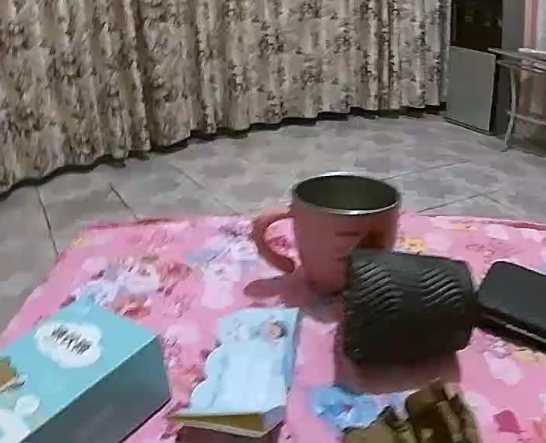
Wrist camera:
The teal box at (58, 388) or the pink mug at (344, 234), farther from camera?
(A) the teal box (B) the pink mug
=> B
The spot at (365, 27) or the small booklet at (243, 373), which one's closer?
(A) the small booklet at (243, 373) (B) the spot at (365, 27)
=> A
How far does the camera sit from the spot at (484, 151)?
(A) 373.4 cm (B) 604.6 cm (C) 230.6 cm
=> C
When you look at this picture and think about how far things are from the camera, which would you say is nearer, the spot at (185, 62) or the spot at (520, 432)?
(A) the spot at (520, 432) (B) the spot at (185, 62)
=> A
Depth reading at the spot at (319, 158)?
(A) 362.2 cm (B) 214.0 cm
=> B
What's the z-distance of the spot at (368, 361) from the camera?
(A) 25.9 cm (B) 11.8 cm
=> A
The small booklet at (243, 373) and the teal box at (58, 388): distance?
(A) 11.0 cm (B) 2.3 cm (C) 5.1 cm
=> A
